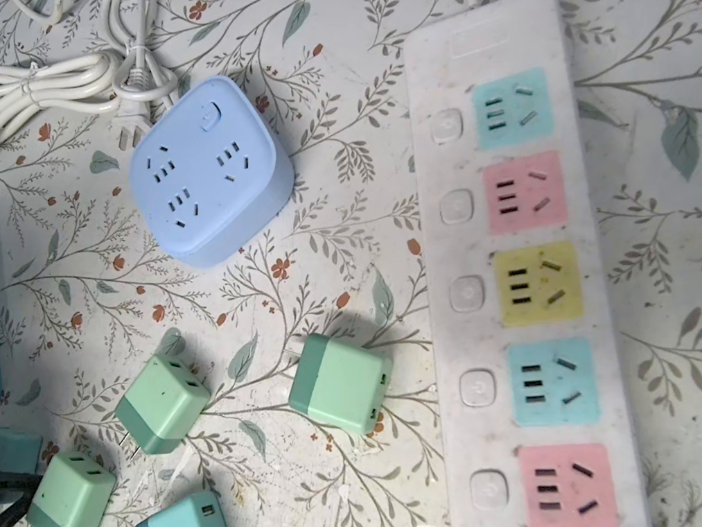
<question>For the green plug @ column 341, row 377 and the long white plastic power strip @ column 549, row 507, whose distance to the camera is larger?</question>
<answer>Checking the green plug @ column 341, row 377 against the long white plastic power strip @ column 549, row 507, the farther from the camera turns out to be the green plug.</answer>
